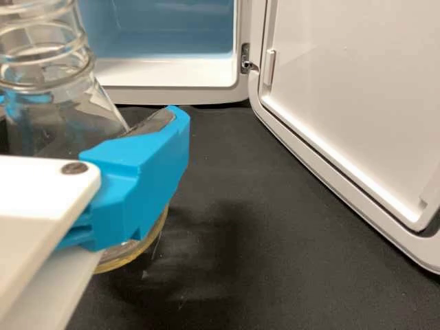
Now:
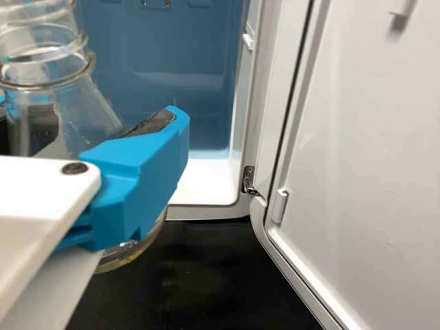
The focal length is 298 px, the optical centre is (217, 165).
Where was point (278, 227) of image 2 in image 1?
[270, 90]
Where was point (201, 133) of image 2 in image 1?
[209, 43]
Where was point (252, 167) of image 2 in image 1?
[248, 44]
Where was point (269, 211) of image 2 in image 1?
[261, 76]
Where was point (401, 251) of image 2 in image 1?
[355, 49]
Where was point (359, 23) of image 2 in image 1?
out of view
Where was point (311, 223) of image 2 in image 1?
[293, 70]
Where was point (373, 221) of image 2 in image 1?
[336, 33]
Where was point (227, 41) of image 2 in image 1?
out of view
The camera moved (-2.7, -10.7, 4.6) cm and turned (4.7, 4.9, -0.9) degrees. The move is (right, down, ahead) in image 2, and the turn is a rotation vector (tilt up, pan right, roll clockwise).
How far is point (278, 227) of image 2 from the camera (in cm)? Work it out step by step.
Match in image 1: (270, 90)
Lens distortion: small
With the camera's turn undone = (270, 90) rotated by (-4.7, -4.9, 0.9) degrees = (244, 117)
Disparity in y = 117 - 227 = -110 px
Pixels from centre = 117 - 165 = -48 px
Depth = (focal length * move down - pixels from centre * move ahead) / disparity = (298 * (-10.7) - (-48) * 4.6) / (-110) = (-3188.6 - (-220.8)) / (-110) = -2967.8 / (-110) = 27.0 cm
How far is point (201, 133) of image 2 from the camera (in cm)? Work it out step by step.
Match in image 1: (209, 43)
Lens distortion: small
With the camera's turn undone = (209, 43) rotated by (-4.7, -4.9, 0.9) degrees = (186, 70)
Disparity in y = 70 - 133 = -63 px
Pixels from centre = 70 - 165 = -95 px
Depth = (focal length * move down - pixels from centre * move ahead) / disparity = (298 * (-10.7) - (-95) * 4.6) / (-63) = (-3188.6 - (-437)) / (-63) = -2751.6 / (-63) = 43.7 cm
